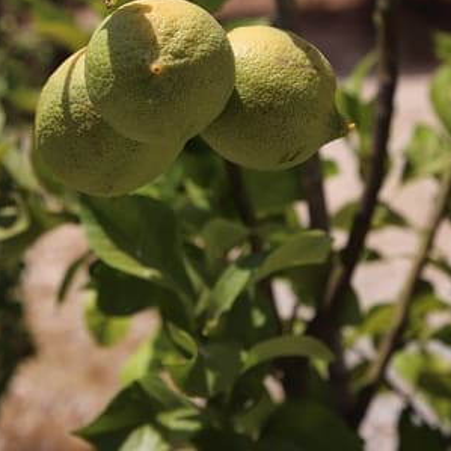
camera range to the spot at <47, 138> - 644 millimetres.
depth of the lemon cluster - 593 millimetres.
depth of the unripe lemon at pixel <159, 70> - 589 millimetres.
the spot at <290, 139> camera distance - 639 millimetres.
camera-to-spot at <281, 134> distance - 637 millimetres.
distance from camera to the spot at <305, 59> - 648 millimetres.
